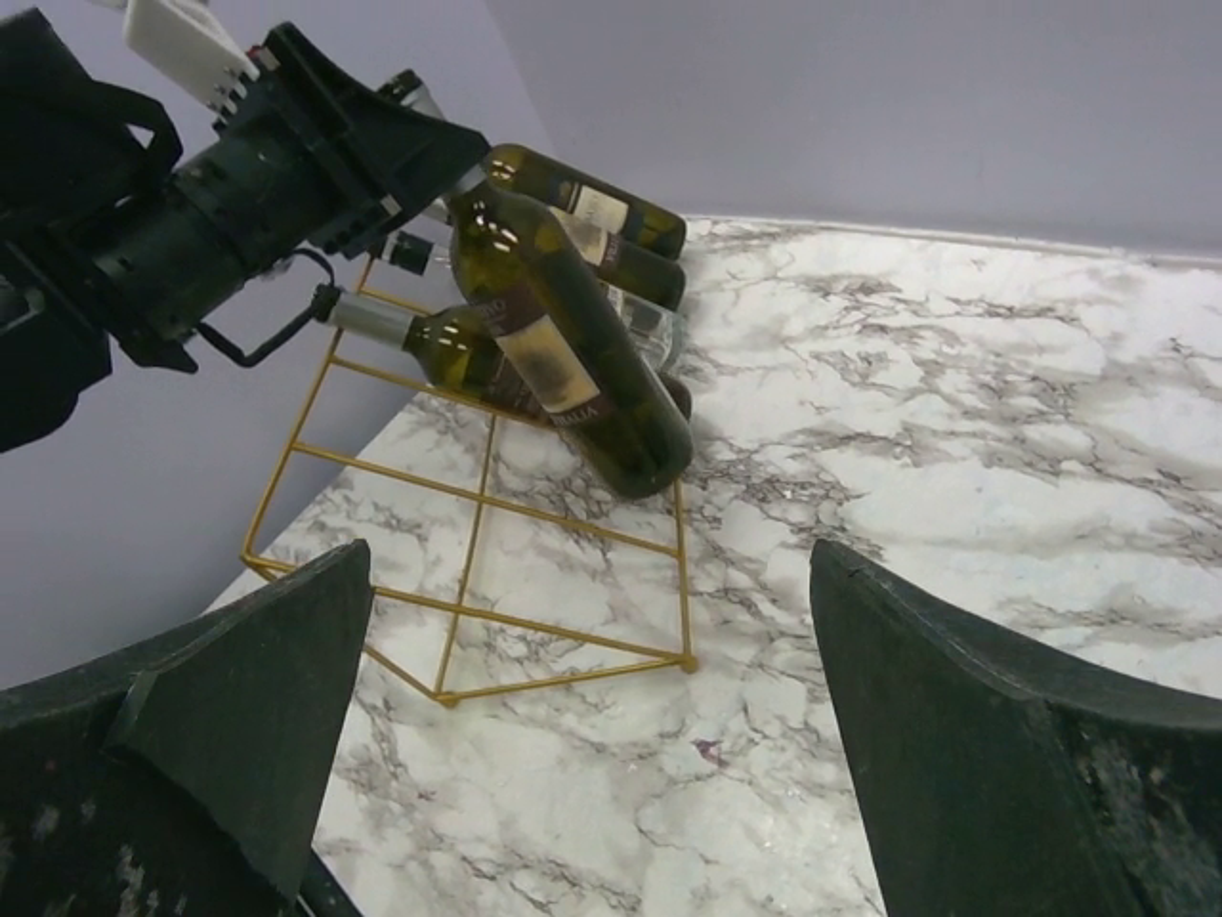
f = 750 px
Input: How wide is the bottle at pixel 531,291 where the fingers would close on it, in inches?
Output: 2.7
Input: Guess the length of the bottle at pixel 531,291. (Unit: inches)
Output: 8.9
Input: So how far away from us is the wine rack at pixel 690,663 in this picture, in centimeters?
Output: 49.7
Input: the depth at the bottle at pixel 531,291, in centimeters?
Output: 42.8
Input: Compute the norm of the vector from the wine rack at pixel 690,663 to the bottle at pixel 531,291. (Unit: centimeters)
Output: 26.0
